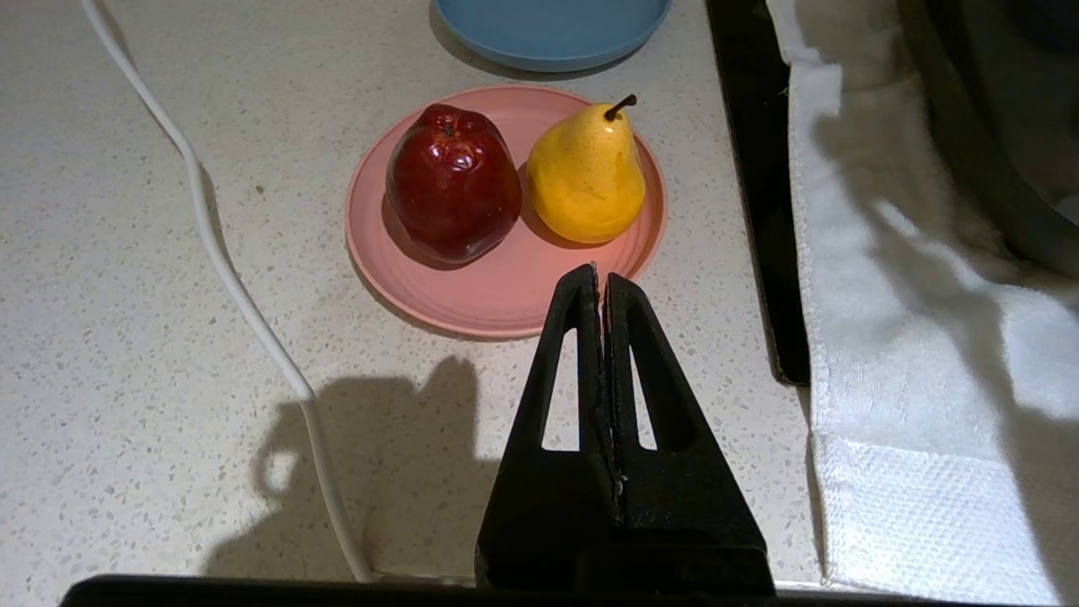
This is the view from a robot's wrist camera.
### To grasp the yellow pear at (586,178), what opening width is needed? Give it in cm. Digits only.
6.2

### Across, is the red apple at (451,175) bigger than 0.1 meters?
Nope

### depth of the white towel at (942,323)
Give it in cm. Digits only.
30.9

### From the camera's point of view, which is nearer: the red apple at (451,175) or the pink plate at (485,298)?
red apple

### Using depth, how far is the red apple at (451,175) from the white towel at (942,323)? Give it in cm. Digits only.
28.4

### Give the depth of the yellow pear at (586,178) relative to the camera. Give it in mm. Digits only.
287

